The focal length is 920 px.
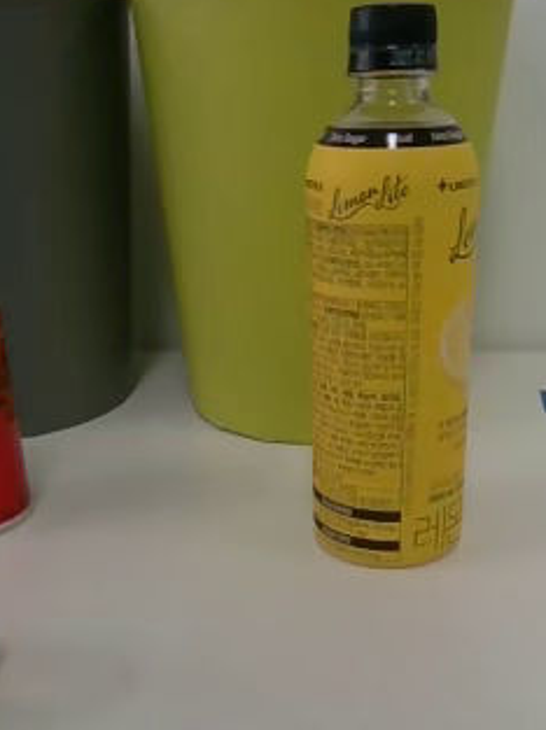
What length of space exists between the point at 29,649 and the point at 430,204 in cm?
21.2

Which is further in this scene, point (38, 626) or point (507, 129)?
point (507, 129)

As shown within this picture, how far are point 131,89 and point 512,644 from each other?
0.405 m

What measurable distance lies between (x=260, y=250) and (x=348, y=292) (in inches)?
5.37

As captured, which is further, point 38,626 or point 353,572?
point 353,572

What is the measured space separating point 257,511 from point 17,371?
6.69 inches

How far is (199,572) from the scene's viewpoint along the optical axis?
372mm

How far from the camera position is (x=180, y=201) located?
0.488 metres

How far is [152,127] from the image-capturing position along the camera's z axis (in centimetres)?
49.8

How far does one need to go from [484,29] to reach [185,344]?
223 millimetres

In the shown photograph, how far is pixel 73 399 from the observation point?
1.750 feet

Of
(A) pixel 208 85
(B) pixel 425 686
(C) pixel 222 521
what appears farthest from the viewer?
(A) pixel 208 85

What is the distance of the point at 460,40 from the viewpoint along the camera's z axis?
442 millimetres

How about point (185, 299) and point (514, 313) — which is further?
point (514, 313)

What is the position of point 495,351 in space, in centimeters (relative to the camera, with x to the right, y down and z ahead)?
(15.7, -0.8, 64.9)

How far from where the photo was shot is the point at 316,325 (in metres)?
0.355

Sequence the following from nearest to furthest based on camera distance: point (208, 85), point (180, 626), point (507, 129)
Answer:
point (180, 626) < point (208, 85) < point (507, 129)

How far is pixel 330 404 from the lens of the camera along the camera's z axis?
1.171 ft

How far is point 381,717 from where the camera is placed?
10.99 inches

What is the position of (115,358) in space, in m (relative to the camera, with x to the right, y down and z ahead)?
(-0.095, -0.003, 0.563)

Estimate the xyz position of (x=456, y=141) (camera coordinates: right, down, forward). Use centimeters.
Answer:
(6.3, -7.6, 32.8)

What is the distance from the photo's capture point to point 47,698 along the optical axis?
0.295 metres

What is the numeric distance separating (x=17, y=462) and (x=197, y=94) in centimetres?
19.1
